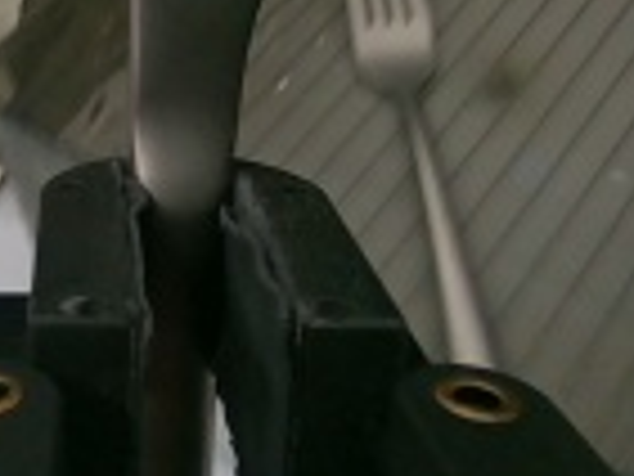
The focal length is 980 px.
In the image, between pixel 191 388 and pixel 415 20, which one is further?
pixel 415 20

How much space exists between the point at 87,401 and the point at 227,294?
0.083 feet

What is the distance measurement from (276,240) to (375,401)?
0.018m

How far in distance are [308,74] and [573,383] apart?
11.6cm

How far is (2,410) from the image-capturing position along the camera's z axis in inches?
2.64

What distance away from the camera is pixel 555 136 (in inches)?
11.81

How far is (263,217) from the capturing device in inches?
3.68

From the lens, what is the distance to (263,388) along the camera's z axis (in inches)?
3.34

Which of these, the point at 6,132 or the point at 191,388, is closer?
the point at 191,388

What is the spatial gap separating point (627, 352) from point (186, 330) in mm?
185

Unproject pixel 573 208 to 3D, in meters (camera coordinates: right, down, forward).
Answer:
(0.066, -0.009, 0.287)

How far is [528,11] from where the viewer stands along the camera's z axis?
32.6 centimetres

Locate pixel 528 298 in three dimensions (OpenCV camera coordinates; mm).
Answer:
(52, 15, 271)

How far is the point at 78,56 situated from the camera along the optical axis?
238 mm

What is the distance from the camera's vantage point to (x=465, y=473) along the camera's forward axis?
0.069 metres

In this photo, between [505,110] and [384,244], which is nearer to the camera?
[384,244]

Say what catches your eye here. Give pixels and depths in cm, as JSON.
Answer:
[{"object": "fork", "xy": [415, 78], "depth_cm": 30.8}]

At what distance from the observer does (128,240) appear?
3.46 inches
